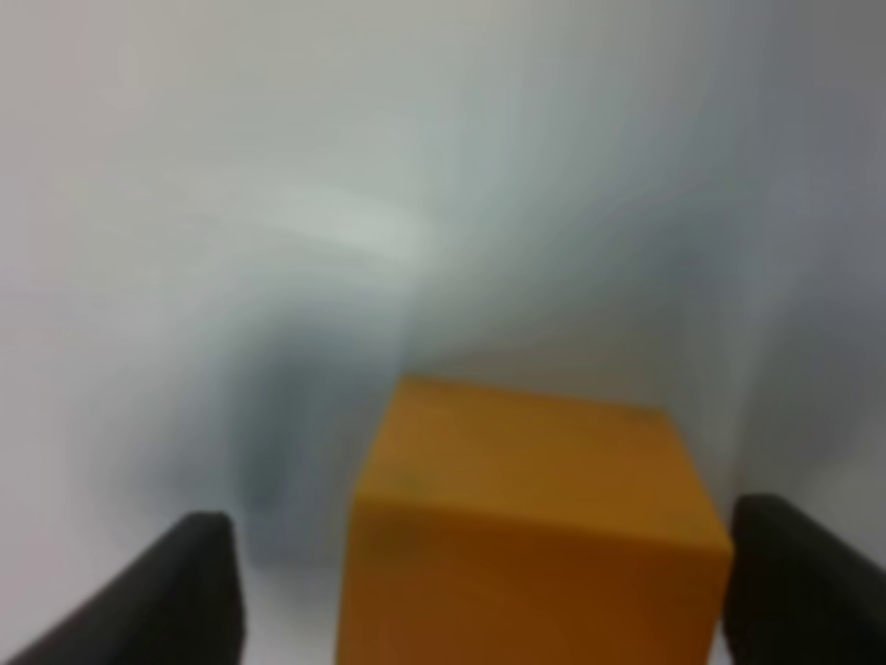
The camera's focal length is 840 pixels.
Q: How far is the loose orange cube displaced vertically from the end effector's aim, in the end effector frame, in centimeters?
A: 1.8 cm up.
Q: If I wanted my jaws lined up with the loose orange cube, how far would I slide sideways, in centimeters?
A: 0.6 cm to the right.
